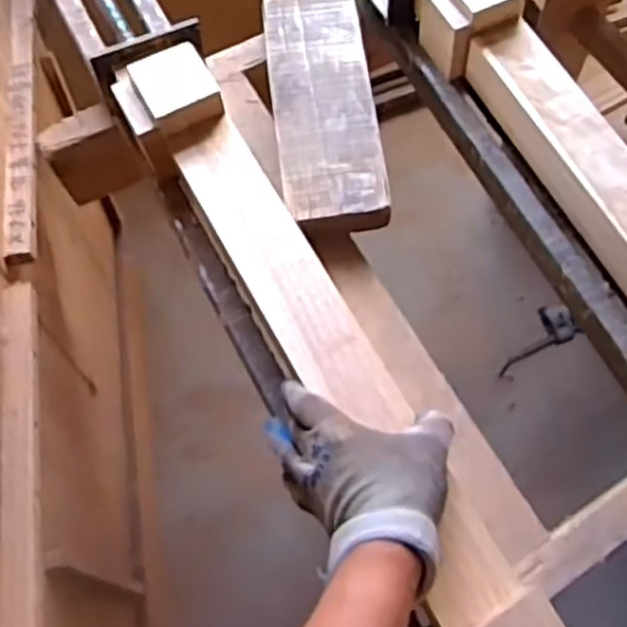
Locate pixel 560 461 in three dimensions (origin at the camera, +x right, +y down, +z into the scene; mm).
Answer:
(457, 262, 1372)

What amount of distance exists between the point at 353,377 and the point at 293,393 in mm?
49

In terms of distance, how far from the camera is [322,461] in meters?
0.568

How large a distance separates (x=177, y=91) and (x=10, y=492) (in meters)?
0.372

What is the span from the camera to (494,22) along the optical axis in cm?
70.7

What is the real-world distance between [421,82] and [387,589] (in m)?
0.544

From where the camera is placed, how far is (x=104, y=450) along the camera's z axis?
1.140m

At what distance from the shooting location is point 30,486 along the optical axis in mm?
703

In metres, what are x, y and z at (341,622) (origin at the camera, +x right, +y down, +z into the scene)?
(0.019, 0.167, 0.447)

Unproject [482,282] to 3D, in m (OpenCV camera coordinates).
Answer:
(0.335, -0.067, 1.430)

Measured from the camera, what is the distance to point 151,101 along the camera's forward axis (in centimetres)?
67.7

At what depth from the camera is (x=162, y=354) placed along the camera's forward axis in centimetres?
147.9

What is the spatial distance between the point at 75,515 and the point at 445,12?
67.8 cm

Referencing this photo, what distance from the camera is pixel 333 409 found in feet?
1.902

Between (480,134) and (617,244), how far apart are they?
19.2cm

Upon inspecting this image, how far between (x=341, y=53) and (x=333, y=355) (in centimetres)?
36.1

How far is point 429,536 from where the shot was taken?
20.26 inches

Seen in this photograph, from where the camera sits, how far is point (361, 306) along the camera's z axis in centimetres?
76.2
